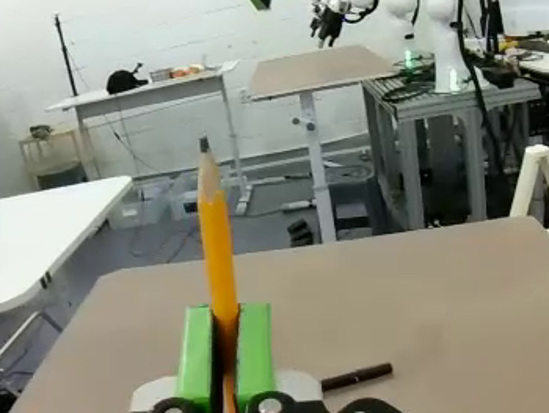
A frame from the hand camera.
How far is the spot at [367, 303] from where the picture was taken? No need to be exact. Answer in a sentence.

The distance between the lens and the spot at [367, 303] is 60 centimetres.

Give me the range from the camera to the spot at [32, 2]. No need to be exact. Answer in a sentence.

From the lens, the spot at [32, 2] is about 384 centimetres away.

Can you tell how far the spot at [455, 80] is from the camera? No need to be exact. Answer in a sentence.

The distance between the lens and the spot at [455, 80] is 220 centimetres.

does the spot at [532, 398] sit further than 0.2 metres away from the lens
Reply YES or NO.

YES

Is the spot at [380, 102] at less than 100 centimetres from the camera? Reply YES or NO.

NO

